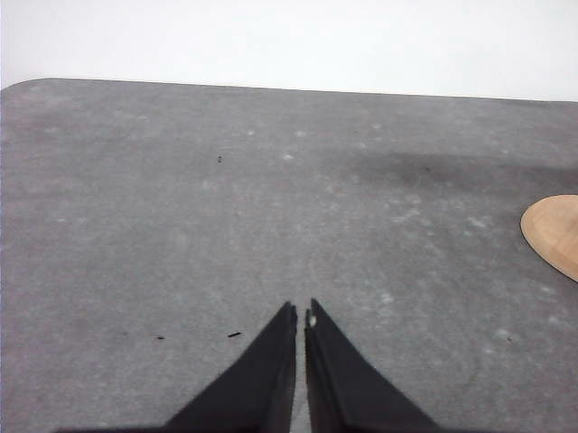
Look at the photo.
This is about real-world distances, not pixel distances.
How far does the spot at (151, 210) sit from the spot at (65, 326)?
about 13.3 cm
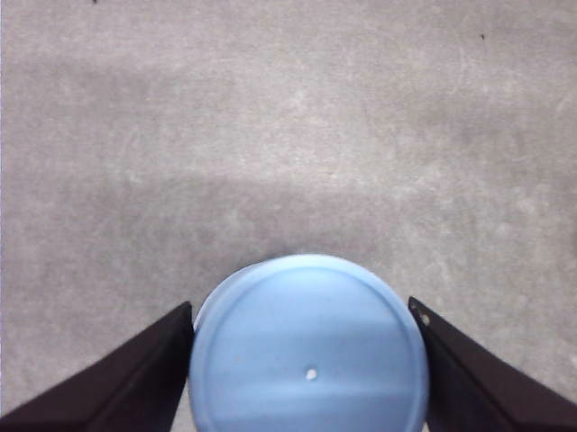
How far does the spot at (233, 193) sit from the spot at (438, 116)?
about 13.0 cm
